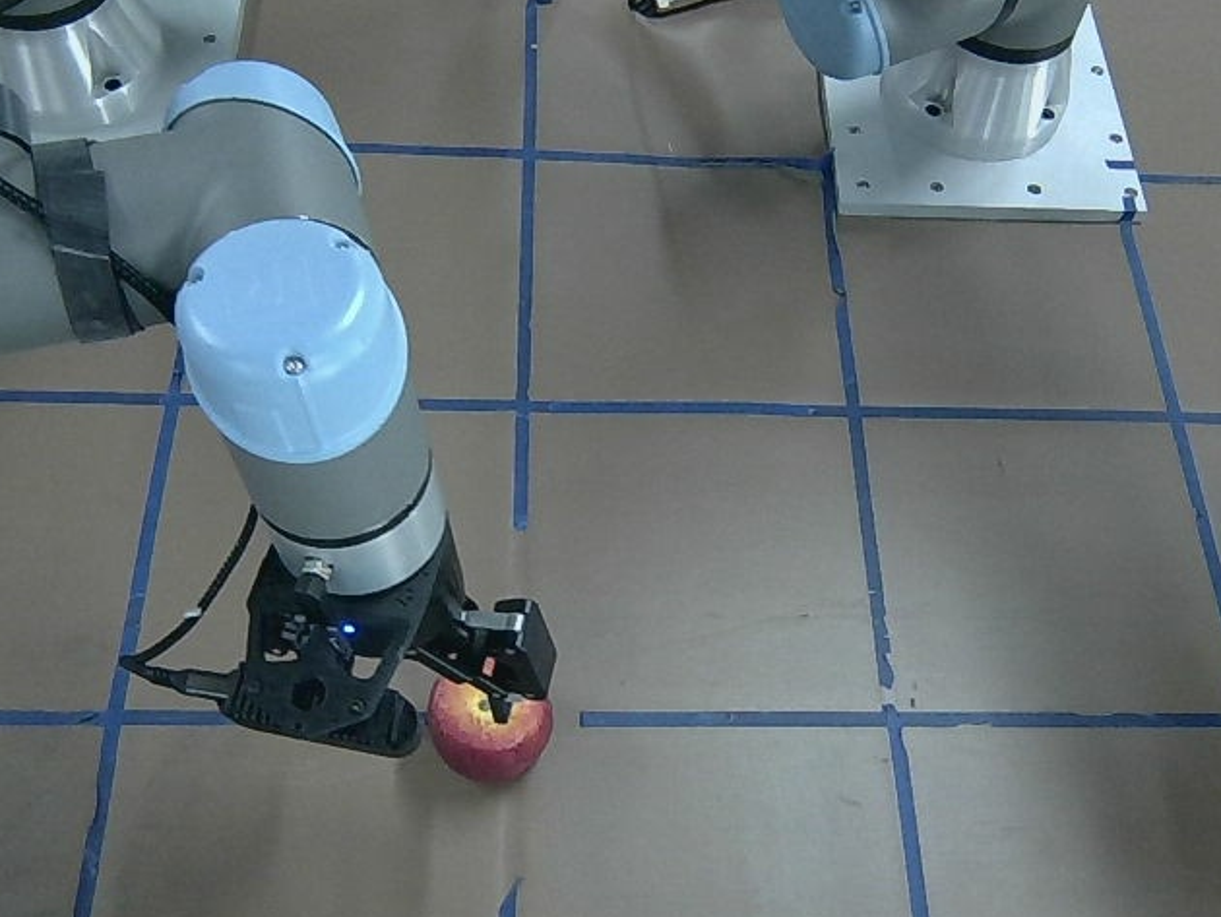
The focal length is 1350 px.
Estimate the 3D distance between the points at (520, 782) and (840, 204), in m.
0.54
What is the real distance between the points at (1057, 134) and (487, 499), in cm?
56.6
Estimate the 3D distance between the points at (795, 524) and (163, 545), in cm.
42.8
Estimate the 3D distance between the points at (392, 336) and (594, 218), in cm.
60.0
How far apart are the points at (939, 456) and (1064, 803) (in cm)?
25.9
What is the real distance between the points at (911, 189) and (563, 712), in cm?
52.4
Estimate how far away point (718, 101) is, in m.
1.12
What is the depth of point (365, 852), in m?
0.81
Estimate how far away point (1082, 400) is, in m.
0.99
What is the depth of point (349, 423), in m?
0.48
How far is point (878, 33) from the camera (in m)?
0.91
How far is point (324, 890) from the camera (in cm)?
79.6
